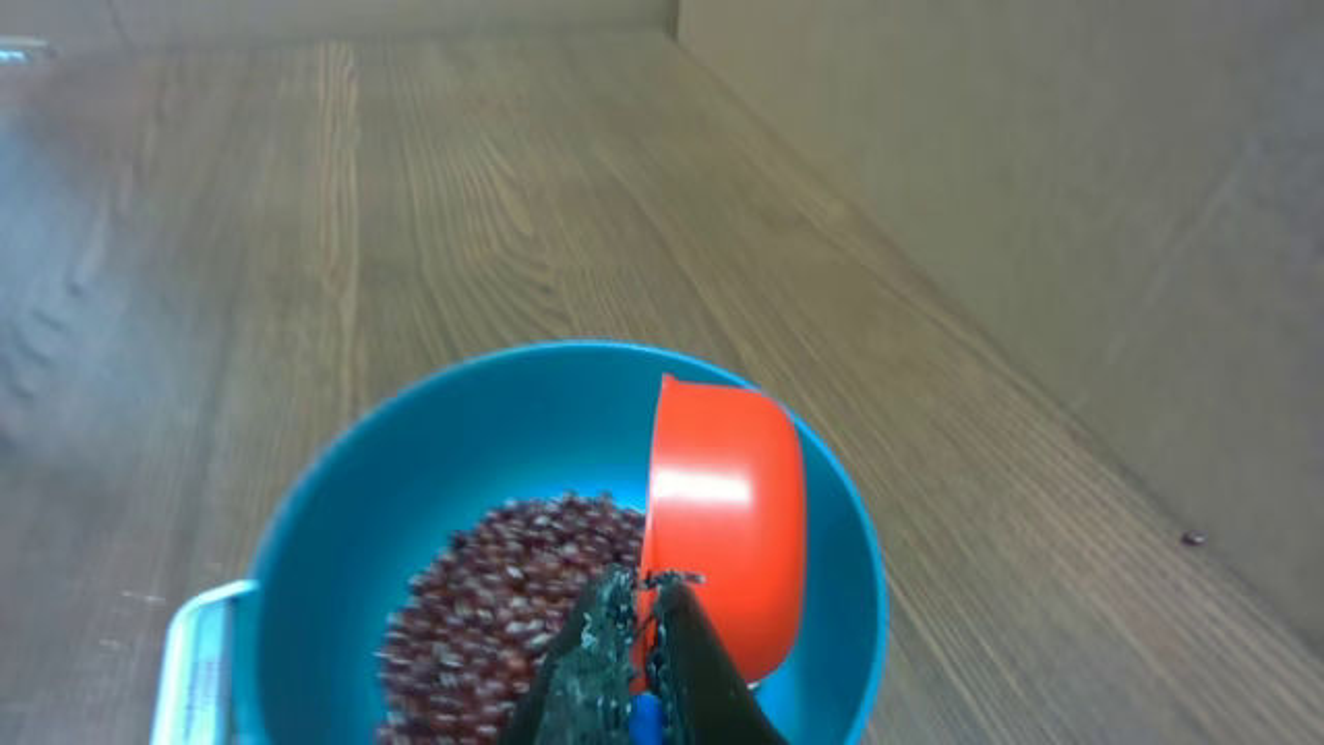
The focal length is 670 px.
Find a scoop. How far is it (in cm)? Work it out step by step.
Position in the image: (725, 524)
Edges: (646, 523), (805, 538)
Apparent span = √((805 − 646)² + (538 − 523)²) = 160 px
Real span ≈ 3.0 cm
Distance from the camera = focal length × real span ÷ apparent span = 670 × 3.0 ÷ 160 = 12.6 cm
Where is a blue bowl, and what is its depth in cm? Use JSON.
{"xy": [526, 423], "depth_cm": 25.2}
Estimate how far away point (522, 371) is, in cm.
24.1
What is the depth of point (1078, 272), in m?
0.355
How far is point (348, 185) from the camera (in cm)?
52.9
